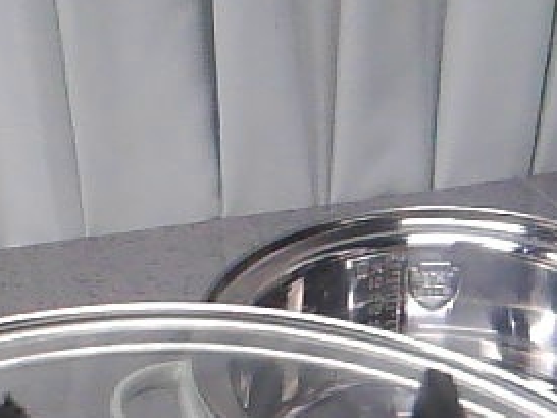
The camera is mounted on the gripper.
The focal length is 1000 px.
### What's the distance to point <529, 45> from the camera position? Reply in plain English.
From the viewpoint of this photo, point <529, 45> is 83.9 cm away.

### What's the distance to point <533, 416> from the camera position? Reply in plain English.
From the viewpoint of this photo, point <533, 416> is 19.0 cm away.

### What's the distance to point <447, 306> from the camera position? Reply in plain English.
From the viewpoint of this photo, point <447, 306> is 52.9 cm away.

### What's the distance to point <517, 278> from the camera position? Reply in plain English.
From the viewpoint of this photo, point <517, 278> is 51.9 cm away.

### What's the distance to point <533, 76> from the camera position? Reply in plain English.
From the viewpoint of this photo, point <533, 76> is 85.4 cm away.

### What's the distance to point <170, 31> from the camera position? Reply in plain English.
From the viewpoint of this photo, point <170, 31> is 74.8 cm away.

